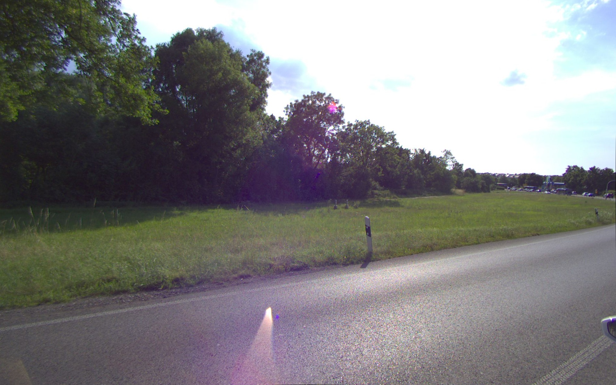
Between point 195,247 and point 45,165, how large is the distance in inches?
963

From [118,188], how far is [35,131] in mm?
6641

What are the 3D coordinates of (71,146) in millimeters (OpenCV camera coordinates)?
(-17907, -3475, 23669)

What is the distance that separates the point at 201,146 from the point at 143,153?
506 cm

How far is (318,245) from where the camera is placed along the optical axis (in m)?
8.51

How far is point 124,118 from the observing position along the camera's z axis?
28.6 metres

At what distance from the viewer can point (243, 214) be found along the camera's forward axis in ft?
72.6

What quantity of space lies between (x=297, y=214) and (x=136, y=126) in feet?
53.2

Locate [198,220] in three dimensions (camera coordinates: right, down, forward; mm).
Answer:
(-6466, 1453, 18260)

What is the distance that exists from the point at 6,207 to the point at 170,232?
11.7 m

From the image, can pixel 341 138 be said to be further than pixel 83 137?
Yes

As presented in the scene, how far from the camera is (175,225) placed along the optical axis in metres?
16.5

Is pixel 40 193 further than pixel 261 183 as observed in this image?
No

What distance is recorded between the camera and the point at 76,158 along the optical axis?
25.4m

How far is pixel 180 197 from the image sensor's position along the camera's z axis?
2960 cm

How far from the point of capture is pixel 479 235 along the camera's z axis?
37.0 ft

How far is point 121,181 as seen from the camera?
87.5 ft

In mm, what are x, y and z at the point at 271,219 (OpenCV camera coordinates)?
(-2426, 1476, 19829)

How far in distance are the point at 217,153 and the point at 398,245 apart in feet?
88.6

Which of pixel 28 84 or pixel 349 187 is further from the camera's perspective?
pixel 349 187

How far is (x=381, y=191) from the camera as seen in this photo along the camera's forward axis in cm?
6068

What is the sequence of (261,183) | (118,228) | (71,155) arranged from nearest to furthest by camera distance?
(118,228) → (71,155) → (261,183)

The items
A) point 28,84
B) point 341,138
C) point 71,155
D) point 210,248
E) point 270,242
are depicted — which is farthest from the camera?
point 341,138
